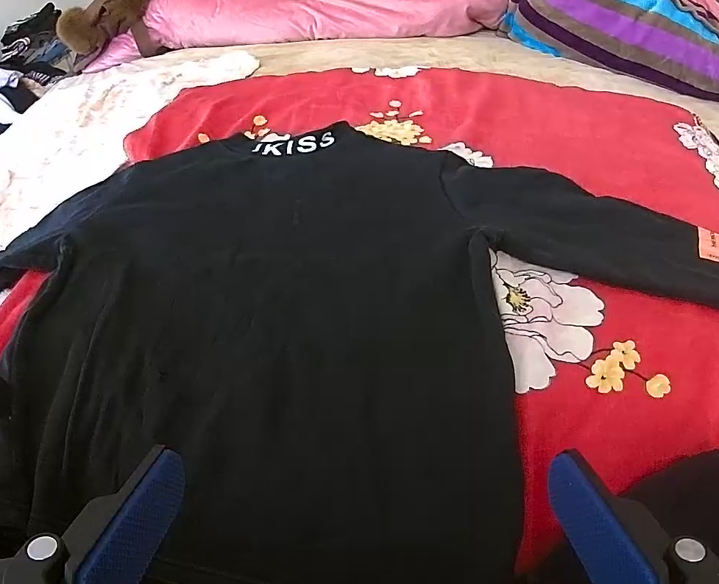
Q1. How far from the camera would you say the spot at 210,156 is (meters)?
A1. 0.483 meters.

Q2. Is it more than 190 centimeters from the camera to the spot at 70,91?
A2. no

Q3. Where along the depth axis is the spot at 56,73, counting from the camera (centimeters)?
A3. Roughly 164.0 centimeters.

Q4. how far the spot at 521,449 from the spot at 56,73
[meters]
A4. I get 2.410 meters.

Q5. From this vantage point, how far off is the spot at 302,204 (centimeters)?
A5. Depth: 41.1 centimeters.

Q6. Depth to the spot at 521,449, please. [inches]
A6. Somewhere near 9.1 inches.

